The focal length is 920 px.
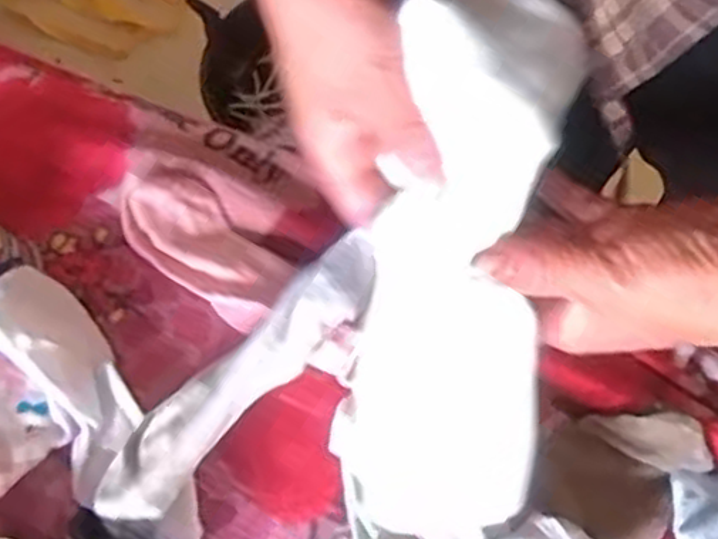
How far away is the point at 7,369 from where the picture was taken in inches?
21.48

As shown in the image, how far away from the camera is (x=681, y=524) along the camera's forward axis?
0.536 m

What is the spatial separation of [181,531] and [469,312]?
9.50 inches

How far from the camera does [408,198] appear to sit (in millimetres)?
366

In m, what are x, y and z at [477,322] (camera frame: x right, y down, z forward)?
(0.045, 0.020, 0.353)

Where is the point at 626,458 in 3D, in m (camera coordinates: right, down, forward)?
(0.163, 0.115, 0.562)

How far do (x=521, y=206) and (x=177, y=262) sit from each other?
1.063 feet

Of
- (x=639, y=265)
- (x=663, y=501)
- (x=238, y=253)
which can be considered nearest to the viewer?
(x=639, y=265)

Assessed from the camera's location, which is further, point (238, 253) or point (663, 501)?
point (238, 253)

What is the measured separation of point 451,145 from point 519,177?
0.030 meters

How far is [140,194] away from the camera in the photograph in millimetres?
625

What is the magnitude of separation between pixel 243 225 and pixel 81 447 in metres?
0.181

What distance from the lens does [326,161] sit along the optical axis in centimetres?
36.2

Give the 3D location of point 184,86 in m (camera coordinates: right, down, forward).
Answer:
(-0.239, -0.252, 1.264)

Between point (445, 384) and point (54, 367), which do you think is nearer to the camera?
point (445, 384)

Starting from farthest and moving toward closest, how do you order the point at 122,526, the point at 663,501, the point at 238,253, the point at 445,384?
1. the point at 238,253
2. the point at 663,501
3. the point at 122,526
4. the point at 445,384

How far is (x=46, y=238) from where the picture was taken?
0.631m

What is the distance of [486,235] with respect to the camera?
0.337m

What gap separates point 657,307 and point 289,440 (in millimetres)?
305

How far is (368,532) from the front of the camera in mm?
520

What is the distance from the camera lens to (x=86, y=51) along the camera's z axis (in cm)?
126.7

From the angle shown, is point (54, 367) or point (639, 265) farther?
point (54, 367)
